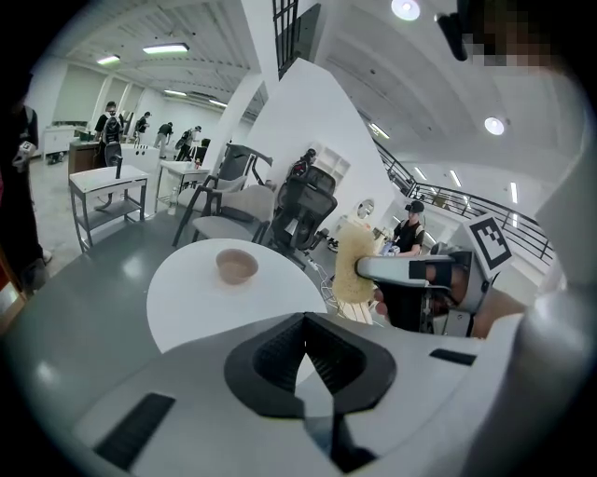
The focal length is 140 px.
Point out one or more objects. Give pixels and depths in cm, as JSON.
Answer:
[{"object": "bowl", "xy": [235, 266], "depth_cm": 38.8}, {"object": "scrubber", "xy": [353, 263], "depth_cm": 16.6}]

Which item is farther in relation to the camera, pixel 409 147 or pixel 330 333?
pixel 409 147

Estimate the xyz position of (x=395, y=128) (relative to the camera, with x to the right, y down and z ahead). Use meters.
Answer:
(3.822, -4.566, 4.155)

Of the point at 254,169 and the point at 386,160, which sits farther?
the point at 386,160

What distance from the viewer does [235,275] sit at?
372 mm

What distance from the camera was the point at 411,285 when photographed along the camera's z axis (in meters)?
0.12

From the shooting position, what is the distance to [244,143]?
8.050 feet

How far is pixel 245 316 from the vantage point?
0.30m

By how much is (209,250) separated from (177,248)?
3.425 ft

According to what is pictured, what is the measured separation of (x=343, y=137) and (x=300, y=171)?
1505 mm

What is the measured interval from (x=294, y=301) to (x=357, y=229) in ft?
1.07

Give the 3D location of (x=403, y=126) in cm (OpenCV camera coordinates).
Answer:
(410.1, -457.5, 393.4)

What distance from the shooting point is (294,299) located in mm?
419

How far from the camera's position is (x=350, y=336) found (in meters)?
0.06

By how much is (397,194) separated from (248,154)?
5.48 meters

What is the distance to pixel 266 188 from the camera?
1.14 m

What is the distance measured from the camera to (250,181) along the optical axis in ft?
6.26

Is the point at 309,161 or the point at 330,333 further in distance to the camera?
the point at 309,161
